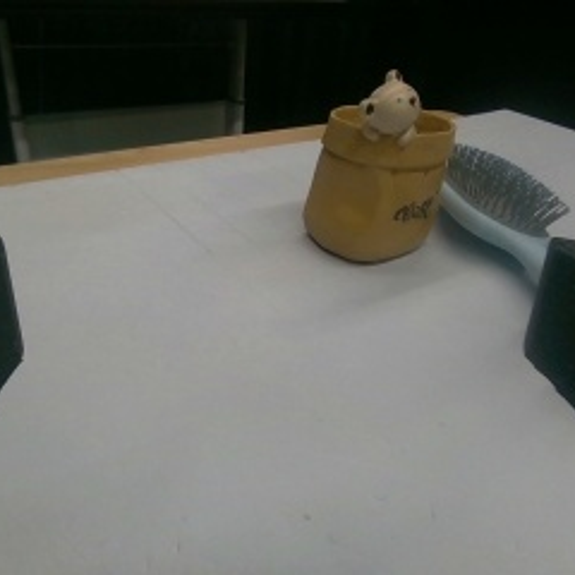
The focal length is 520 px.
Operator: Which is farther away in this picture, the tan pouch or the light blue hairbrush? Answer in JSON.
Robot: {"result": "light blue hairbrush"}
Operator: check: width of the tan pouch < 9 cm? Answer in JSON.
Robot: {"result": true}
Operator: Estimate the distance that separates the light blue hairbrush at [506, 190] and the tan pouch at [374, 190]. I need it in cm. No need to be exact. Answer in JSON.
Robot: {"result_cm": 11}
